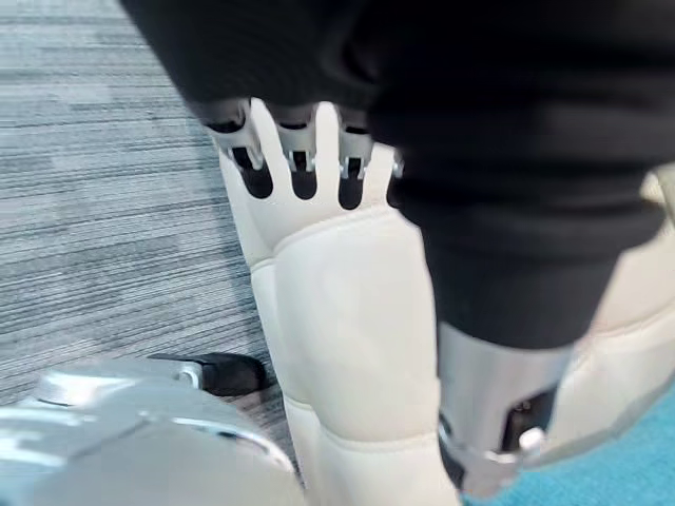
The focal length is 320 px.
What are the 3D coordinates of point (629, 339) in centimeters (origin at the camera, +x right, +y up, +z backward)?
(31.0, -8.4, -34.8)

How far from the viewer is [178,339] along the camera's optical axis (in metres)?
0.517

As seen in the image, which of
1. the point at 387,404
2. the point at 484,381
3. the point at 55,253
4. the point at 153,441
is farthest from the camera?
the point at 55,253

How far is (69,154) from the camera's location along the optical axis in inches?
19.40

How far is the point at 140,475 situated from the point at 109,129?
585 mm

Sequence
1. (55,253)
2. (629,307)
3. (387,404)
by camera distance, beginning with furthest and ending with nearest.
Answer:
(55,253), (629,307), (387,404)

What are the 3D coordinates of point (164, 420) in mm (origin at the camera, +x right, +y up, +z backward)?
(-93, -80, -162)

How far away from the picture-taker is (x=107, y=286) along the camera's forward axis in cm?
48.8

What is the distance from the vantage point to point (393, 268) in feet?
0.877

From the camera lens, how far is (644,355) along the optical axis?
35.1 centimetres

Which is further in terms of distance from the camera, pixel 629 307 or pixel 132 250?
pixel 132 250

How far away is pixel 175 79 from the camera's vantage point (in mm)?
74

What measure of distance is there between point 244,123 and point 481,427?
0.388 ft

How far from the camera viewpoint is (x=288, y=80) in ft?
0.217

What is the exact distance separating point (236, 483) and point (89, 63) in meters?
0.683

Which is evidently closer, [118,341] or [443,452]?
[443,452]

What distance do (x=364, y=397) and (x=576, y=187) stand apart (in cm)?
27.0

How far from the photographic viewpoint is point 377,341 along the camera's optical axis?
276 millimetres

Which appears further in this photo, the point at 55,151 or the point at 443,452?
the point at 55,151

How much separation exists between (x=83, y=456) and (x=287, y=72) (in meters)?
0.151

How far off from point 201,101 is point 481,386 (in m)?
0.096

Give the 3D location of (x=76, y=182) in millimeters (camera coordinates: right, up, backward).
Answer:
(-417, 124, -491)

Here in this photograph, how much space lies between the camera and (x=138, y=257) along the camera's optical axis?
51.0cm
